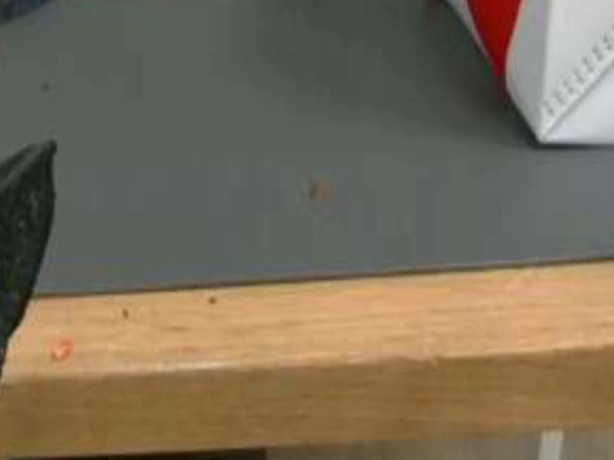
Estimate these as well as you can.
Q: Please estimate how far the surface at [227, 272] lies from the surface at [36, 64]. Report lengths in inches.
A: Looks like 9.7 in.
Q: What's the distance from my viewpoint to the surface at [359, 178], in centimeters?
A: The camera is 27.3 cm from the surface at [359, 178].
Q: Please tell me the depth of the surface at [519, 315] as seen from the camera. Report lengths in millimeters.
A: The depth is 202 mm.
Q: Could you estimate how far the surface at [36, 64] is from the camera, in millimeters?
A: 407 mm.
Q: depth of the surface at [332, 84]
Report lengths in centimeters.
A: About 35.6 cm from the camera.
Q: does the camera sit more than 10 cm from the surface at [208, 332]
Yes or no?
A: yes
